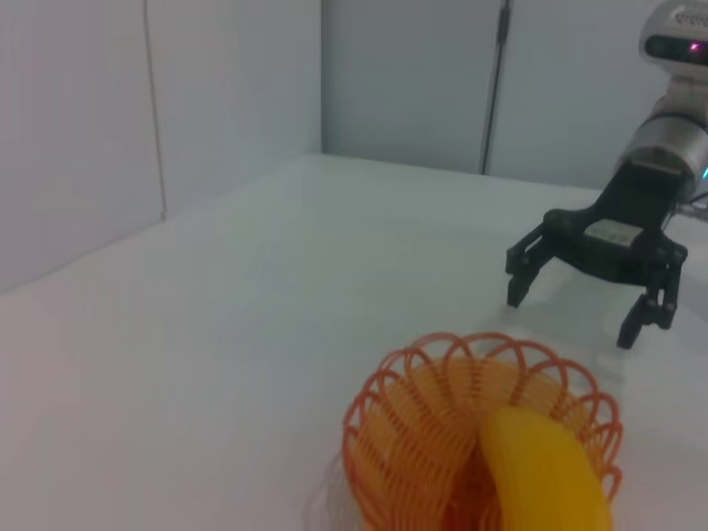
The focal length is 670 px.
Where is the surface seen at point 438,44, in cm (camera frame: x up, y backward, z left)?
(32.7, -98.9, -13.4)

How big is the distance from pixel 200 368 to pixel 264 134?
0.523 m

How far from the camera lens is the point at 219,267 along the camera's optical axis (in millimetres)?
656

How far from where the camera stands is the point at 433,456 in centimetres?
35.5

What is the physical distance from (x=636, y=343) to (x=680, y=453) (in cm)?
13.5

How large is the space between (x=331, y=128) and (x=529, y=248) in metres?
0.637

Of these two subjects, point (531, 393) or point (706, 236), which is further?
point (706, 236)

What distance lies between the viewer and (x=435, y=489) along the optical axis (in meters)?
0.342

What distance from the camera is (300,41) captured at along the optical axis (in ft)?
3.215

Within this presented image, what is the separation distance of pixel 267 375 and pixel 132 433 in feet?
0.332

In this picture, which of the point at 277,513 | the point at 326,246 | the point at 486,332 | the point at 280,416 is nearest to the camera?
the point at 277,513

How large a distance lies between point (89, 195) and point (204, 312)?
0.193m

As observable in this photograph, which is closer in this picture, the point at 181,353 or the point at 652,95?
the point at 181,353

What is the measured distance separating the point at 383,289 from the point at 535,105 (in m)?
0.491

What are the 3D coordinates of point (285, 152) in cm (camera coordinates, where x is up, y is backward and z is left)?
(17.4, -100.5, 9.0)

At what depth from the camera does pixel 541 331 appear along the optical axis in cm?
55.2

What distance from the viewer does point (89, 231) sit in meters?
0.670

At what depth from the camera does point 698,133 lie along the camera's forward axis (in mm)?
507

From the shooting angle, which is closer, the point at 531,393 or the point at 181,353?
the point at 531,393

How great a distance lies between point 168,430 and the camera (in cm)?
42.2

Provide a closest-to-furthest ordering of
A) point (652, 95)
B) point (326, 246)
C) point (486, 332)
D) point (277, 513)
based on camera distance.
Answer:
point (277, 513) < point (486, 332) < point (326, 246) < point (652, 95)

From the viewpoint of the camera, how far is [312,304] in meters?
0.585

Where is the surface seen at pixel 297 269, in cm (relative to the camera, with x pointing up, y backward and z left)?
(-0.1, -65.4, 4.8)
